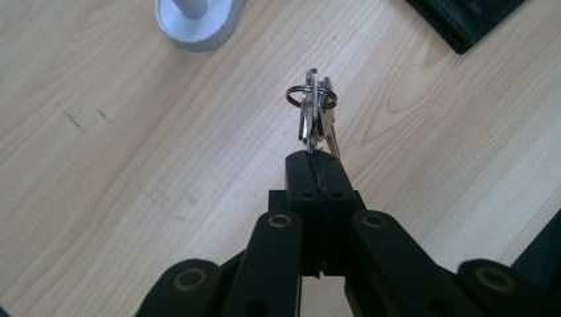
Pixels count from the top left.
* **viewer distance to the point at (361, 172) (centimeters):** 20.4
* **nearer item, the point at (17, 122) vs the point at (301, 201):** point at (301, 201)
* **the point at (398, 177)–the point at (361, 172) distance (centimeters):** 2.6
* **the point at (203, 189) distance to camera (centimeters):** 21.5
